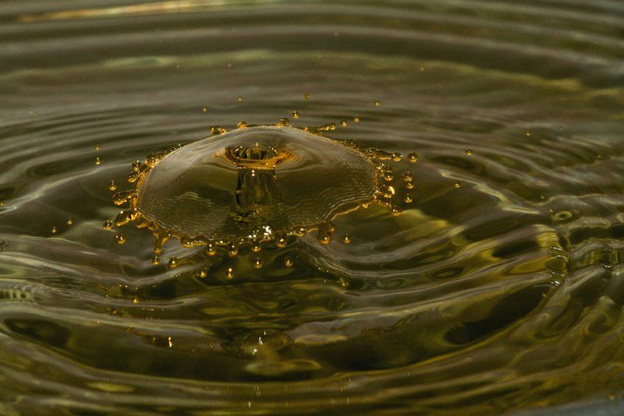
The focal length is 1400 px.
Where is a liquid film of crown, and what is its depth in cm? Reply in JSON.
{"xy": [256, 189], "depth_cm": 16.3}
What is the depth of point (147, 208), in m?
0.17
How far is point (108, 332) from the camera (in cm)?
14.6
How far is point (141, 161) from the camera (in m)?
0.18
